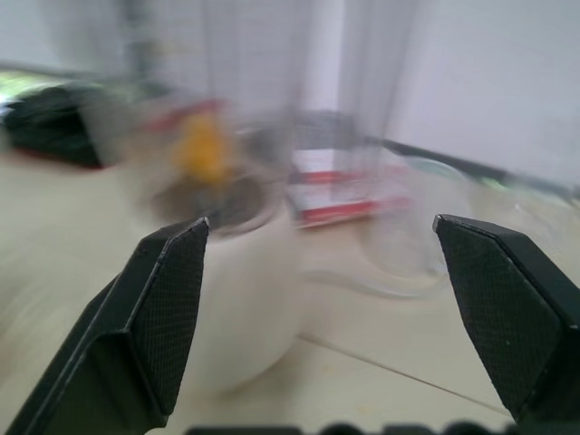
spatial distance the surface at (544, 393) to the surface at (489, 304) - 19 millimetres.
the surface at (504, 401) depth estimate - 73 millimetres.
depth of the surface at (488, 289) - 77 millimetres.
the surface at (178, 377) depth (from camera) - 76 millimetres.
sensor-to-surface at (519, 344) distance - 68 millimetres.
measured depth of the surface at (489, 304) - 77 millimetres.
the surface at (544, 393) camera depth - 63 millimetres.
